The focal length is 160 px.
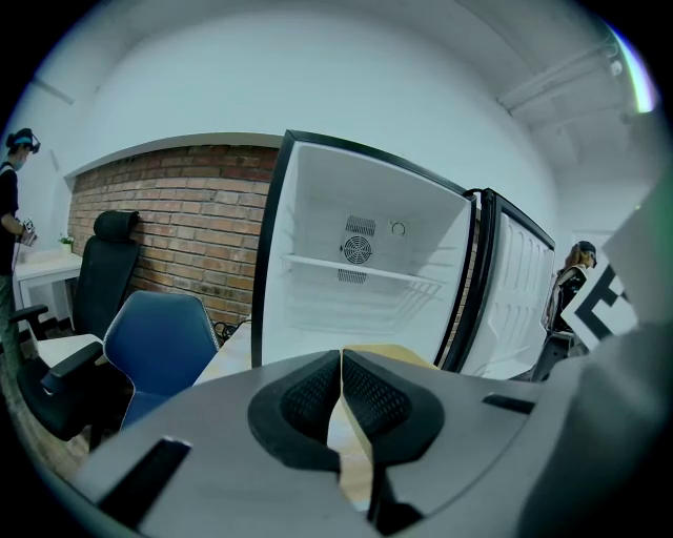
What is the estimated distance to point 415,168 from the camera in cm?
25.5

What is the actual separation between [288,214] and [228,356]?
0.366 meters

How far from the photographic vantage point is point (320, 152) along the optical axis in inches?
9.40

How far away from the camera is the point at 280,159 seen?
0.726 feet

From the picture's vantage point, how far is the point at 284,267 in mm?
315

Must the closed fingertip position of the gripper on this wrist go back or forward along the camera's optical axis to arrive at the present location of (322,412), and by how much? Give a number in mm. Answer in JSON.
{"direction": "back", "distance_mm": 29}

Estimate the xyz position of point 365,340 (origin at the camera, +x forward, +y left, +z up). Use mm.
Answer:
(456, -81, -216)

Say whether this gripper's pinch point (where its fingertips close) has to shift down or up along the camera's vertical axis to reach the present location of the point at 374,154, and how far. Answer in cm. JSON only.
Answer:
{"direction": "up", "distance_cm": 25.7}

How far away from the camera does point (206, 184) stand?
1.813 ft

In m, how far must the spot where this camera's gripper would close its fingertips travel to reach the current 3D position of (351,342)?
0.370

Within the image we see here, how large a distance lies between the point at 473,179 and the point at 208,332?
139.0 centimetres

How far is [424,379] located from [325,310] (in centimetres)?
44.3

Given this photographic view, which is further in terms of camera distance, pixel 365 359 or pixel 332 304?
pixel 332 304

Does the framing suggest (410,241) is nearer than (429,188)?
No

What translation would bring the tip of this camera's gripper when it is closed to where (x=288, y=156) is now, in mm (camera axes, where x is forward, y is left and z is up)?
(113, 90, 242)

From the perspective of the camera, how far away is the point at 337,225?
46.0 cm

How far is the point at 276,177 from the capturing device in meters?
0.225

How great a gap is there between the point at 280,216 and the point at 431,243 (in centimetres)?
38.0

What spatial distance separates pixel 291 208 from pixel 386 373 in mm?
295

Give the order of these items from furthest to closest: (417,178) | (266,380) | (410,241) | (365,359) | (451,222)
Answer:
(410,241) > (451,222) > (417,178) > (365,359) > (266,380)

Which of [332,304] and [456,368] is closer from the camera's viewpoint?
[456,368]

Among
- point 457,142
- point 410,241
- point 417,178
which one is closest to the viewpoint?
point 417,178

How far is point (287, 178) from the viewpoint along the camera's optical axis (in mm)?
230

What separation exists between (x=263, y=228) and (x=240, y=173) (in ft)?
1.933

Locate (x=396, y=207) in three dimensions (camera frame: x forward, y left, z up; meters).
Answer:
(0.413, -0.163, 0.176)

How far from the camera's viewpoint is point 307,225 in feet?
1.471

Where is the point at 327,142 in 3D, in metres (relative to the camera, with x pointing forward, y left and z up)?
(0.227, 0.019, 0.218)
